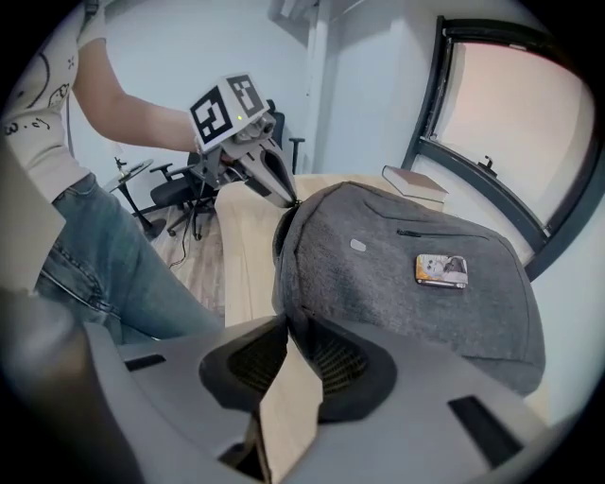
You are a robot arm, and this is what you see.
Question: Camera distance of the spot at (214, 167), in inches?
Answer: I'd say 6.0 inches.

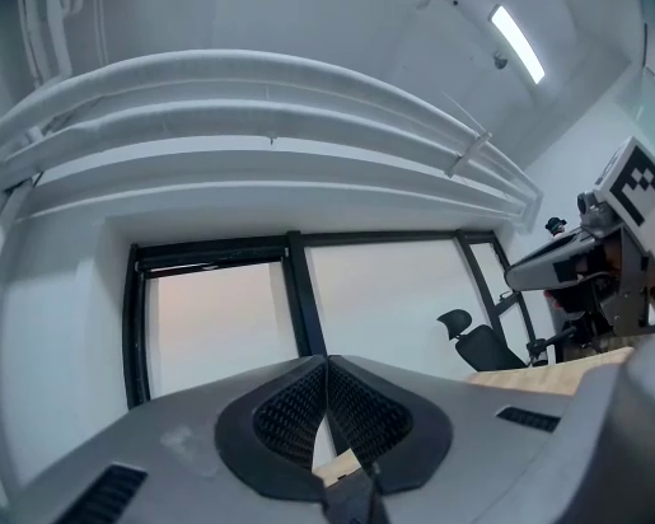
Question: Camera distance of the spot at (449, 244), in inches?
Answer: I'd say 63.6 inches.

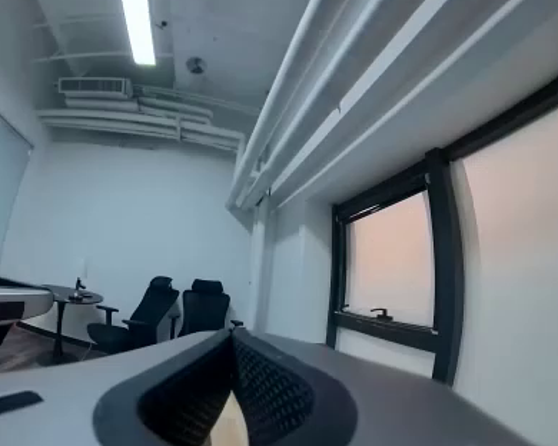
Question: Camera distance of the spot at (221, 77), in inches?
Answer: I'd say 78.4 inches.

